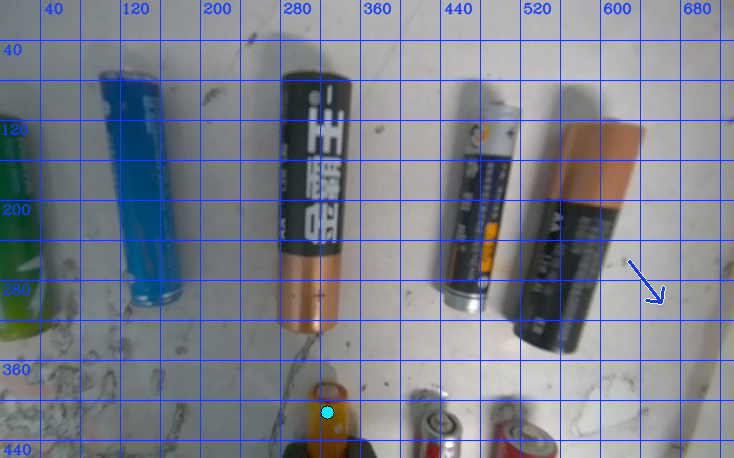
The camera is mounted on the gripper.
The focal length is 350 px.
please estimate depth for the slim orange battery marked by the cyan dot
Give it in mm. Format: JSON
{"value_mm": 80}
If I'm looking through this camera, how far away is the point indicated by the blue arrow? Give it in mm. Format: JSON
{"value_mm": 103}
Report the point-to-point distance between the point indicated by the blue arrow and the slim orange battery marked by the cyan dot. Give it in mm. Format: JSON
{"value_mm": 93}
